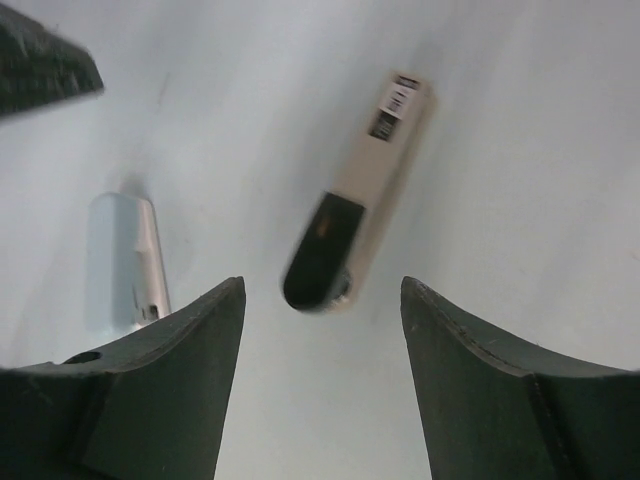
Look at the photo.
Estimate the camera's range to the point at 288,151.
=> It's about 0.271 m away.
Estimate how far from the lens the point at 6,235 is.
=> Roughly 0.358 m.
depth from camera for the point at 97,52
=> Depth: 0.329 m.
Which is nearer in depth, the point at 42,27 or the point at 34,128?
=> Looks like the point at 42,27.
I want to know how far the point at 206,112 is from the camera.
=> The depth is 0.293 m.
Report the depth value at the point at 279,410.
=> Around 0.268 m.
